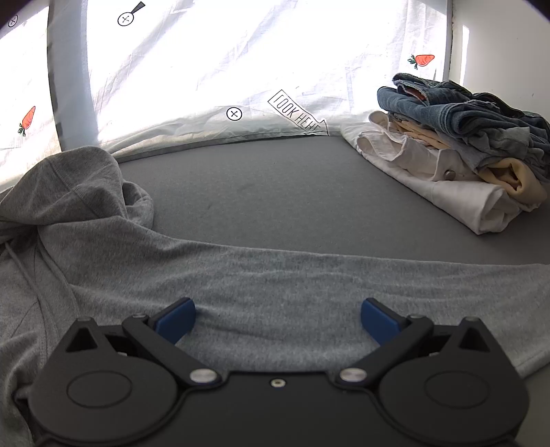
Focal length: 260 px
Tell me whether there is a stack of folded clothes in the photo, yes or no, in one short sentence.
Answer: Yes, there is a stack of folded clothes.
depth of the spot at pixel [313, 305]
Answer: The camera is 15.4 centimetres from the spot at pixel [313, 305].
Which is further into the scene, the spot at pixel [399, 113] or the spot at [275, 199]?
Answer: I think the spot at pixel [399, 113].
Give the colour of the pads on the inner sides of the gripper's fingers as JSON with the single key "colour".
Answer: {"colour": "blue"}
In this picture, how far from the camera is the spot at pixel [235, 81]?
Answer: Its depth is about 39.4 centimetres.
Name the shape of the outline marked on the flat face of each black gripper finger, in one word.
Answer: Oval
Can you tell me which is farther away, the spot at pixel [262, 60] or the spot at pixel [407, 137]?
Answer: The spot at pixel [262, 60] sits farther back.
